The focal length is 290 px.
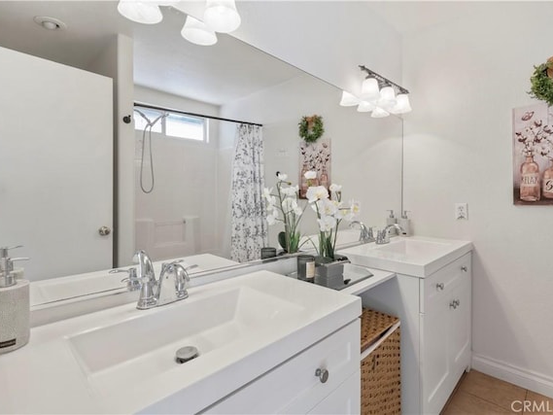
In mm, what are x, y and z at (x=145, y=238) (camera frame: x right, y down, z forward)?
(-463, 110, 1036)

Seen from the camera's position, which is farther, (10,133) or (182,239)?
(182,239)

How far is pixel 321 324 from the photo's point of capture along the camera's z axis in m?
0.80

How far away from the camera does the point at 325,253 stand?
55.9 inches

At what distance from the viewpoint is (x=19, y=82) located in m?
0.78

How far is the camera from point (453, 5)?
1916 mm

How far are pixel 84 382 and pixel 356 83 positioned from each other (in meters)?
2.03

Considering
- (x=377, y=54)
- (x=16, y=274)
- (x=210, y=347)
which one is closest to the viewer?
(x=16, y=274)

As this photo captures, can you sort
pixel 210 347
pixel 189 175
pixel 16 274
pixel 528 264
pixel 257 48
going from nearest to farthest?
pixel 16 274
pixel 210 347
pixel 189 175
pixel 257 48
pixel 528 264

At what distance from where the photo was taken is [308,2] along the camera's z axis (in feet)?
5.22

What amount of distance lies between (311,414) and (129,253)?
2.45 ft

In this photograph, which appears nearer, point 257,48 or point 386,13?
point 257,48

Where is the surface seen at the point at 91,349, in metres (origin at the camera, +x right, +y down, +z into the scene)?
(-0.47, 0.36, 0.75)

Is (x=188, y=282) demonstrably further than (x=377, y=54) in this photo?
No

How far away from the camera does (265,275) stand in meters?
1.24

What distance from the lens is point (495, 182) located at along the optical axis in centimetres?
187

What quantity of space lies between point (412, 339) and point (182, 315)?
107 cm

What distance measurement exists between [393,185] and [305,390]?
5.94ft

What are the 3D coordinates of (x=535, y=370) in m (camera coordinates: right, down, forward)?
(1.58, 1.00, 1.75)

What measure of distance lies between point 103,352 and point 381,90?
216 cm

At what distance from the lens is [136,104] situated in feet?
3.30

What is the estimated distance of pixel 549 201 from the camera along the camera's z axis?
166 cm

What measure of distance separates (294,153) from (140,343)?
1129mm
